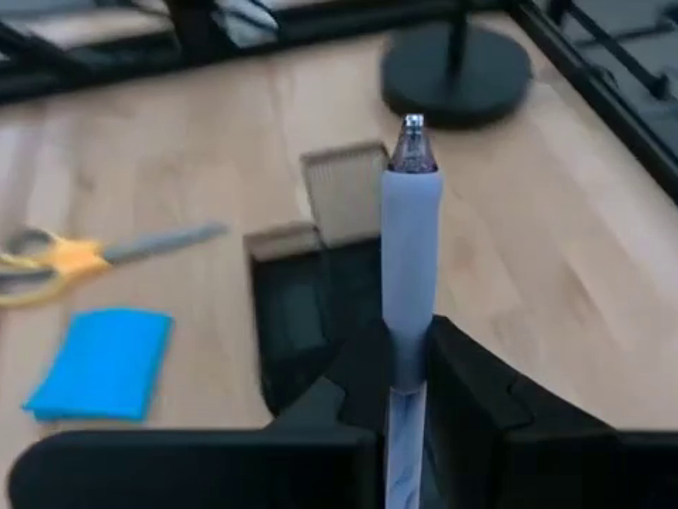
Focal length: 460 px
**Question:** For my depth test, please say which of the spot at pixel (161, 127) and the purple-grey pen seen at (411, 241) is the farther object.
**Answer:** The spot at pixel (161, 127).

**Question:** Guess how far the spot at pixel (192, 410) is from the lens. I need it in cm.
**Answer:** About 30.1 cm.

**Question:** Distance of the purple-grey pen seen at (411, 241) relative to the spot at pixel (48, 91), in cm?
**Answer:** About 55.2 cm.

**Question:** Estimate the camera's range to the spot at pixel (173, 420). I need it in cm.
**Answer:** About 29.7 cm.

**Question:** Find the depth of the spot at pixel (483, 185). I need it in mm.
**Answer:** About 387 mm.

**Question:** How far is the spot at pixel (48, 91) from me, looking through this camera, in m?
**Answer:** About 0.500 m.

